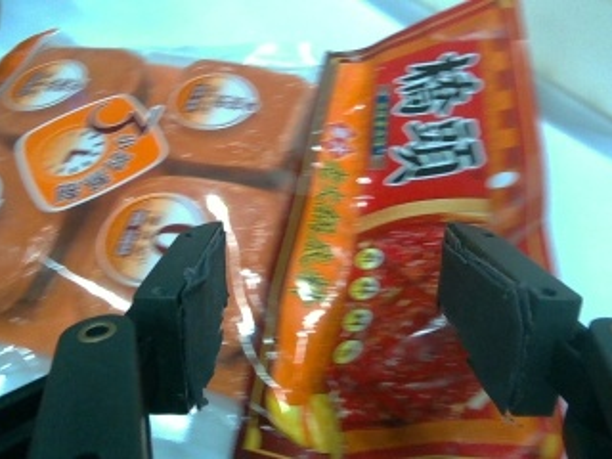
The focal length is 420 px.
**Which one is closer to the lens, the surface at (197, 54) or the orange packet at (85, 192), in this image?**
The orange packet at (85, 192), by the look of it.

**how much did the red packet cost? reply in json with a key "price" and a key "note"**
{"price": null, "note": "can't tell the price from the photo"}

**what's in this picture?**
a dark two-fingered gripper is over a shiny red packet with big chinese characters, next to a clear plastic pack of orange-brown square packages on a pale surface.

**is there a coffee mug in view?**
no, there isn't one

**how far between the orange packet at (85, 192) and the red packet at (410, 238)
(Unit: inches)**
Somewhere around 5 in.

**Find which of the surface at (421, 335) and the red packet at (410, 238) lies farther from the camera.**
the red packet at (410, 238)

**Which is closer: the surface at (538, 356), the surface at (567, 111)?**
The nearer one is the surface at (538, 356).

